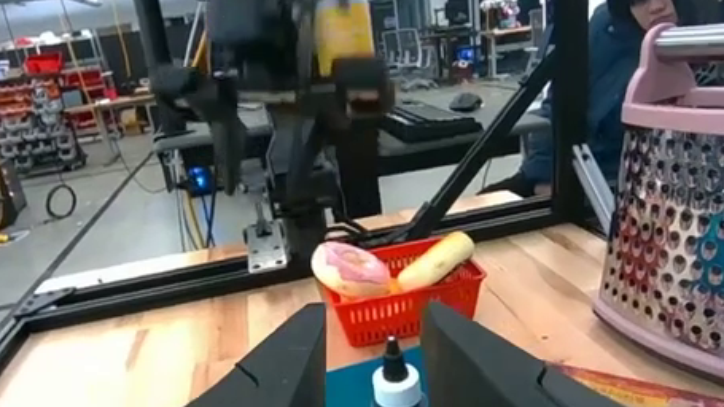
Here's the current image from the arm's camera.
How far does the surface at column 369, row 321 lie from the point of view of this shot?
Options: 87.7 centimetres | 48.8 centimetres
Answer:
48.8 centimetres
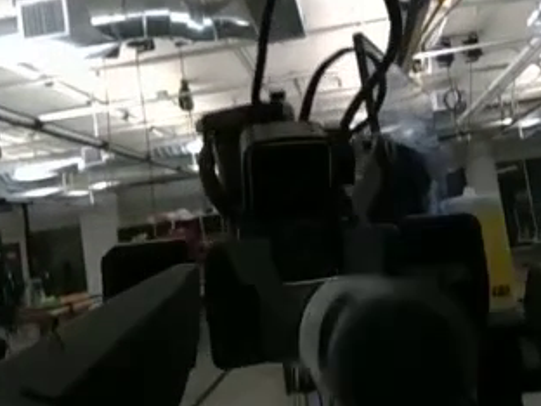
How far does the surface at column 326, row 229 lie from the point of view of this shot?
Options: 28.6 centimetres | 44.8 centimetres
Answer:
28.6 centimetres
